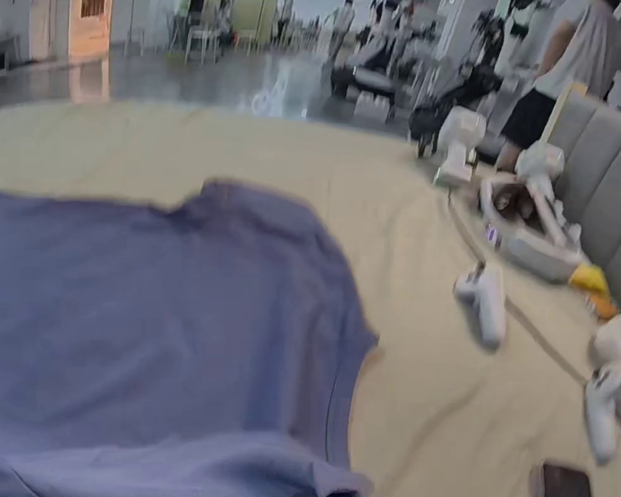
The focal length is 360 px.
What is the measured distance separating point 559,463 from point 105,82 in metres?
4.853

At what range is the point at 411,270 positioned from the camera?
0.482m

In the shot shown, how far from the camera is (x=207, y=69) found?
4367 millimetres

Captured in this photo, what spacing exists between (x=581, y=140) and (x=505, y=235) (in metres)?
0.482

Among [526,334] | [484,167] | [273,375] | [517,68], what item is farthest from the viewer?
[517,68]

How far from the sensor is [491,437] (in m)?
0.284

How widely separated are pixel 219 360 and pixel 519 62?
2.780 metres

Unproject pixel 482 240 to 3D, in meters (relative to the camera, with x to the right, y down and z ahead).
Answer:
(0.310, -0.027, 0.613)

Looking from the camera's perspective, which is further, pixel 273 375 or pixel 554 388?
pixel 554 388

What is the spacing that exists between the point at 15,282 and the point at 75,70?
19.171 ft

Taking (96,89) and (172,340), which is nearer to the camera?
(172,340)

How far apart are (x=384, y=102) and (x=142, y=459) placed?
3.561m

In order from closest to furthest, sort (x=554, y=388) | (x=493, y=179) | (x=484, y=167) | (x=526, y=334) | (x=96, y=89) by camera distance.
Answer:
(x=554, y=388) → (x=526, y=334) → (x=493, y=179) → (x=484, y=167) → (x=96, y=89)

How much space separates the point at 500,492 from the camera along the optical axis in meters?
0.237

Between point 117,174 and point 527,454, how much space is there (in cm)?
71.1

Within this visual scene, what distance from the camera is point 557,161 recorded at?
75.2cm

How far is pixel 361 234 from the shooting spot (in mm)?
532

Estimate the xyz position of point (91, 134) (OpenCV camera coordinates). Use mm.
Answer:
(-503, -295, 735)

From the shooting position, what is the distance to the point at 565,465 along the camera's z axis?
262mm

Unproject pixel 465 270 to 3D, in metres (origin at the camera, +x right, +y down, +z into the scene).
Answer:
(0.234, 0.026, 0.514)

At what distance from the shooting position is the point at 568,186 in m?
0.780

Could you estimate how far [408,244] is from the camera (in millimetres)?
538
